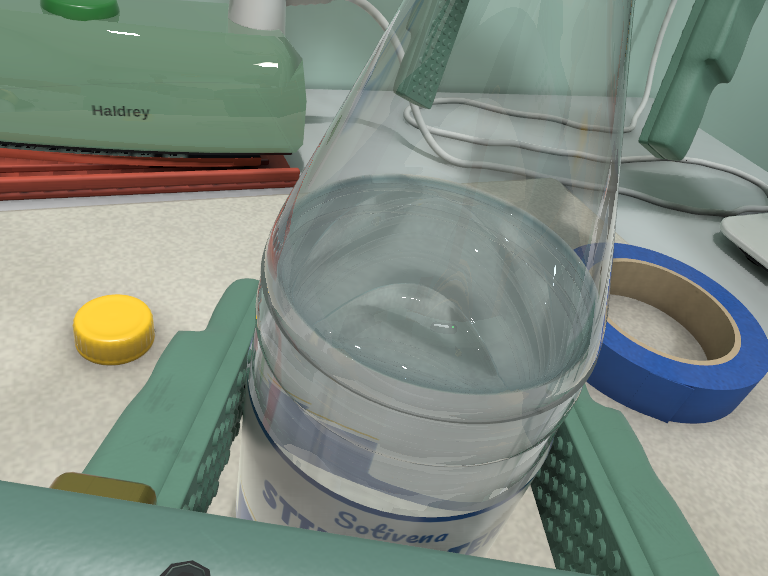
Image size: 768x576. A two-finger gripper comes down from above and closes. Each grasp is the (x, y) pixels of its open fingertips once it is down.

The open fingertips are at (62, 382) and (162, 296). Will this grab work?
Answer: Yes

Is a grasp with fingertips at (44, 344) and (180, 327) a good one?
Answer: Yes

